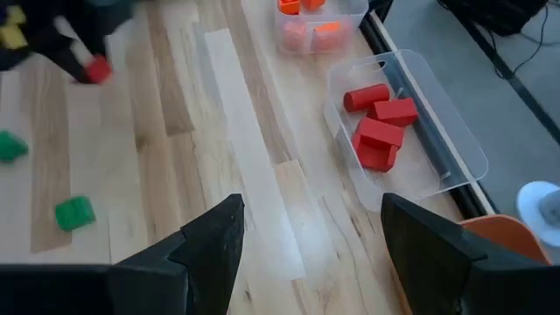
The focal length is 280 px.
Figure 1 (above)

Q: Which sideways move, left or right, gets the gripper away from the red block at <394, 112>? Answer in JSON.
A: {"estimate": "left"}
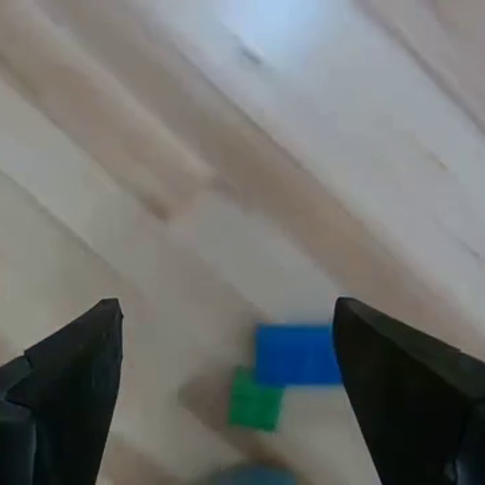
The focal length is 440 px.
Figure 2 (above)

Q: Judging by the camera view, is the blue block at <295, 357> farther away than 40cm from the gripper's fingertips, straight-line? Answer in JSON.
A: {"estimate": false}
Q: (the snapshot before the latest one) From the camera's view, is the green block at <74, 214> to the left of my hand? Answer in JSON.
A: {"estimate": true}
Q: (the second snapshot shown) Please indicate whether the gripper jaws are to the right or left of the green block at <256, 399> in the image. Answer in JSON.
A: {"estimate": "left"}
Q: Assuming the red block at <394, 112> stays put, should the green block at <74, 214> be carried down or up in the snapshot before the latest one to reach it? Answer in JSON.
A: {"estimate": "up"}
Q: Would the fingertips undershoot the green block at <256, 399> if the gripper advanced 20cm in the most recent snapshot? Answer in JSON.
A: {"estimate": false}
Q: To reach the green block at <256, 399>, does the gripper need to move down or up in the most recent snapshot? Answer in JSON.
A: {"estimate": "down"}
